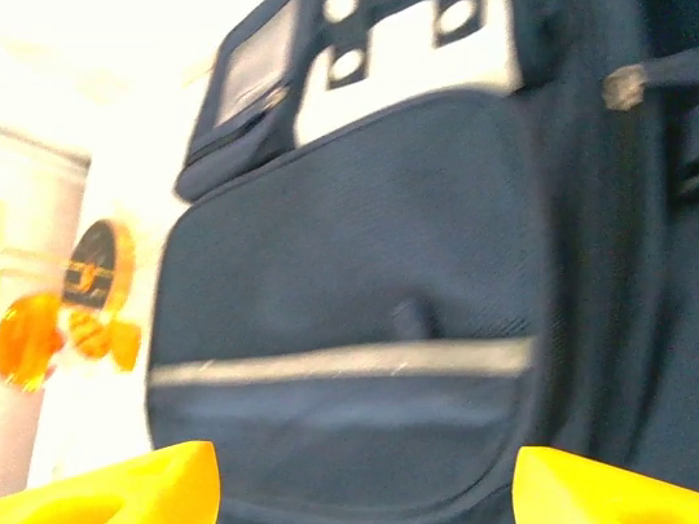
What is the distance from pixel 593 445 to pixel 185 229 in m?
0.253

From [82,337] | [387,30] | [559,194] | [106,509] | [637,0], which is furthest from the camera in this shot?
[82,337]

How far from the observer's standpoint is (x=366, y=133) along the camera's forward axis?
230 millimetres

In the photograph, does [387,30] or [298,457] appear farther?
[387,30]

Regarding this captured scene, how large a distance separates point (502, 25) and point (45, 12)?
509 mm

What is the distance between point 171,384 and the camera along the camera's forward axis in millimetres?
282

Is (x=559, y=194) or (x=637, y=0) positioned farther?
(x=637, y=0)

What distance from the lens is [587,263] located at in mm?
165

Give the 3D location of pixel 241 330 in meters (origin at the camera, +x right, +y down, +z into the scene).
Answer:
(-0.053, 0.034, 0.254)

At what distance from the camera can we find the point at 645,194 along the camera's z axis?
18.0 centimetres

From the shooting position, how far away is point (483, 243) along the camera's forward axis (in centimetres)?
17.7

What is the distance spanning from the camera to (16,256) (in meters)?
0.597

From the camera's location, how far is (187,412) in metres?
0.266

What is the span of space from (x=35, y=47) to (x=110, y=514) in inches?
25.92

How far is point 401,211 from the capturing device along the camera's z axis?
206mm

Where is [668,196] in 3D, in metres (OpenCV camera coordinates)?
(0.118, -0.024, 0.184)

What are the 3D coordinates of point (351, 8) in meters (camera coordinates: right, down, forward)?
(0.001, -0.137, 0.278)

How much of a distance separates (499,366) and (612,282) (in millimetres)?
49

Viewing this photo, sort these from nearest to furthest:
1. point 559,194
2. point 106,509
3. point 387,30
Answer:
point 106,509 < point 559,194 < point 387,30

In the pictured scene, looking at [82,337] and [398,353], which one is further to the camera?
[82,337]

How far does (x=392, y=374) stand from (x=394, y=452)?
0.028 meters

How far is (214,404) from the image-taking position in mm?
253

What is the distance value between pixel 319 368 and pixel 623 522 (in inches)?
6.10
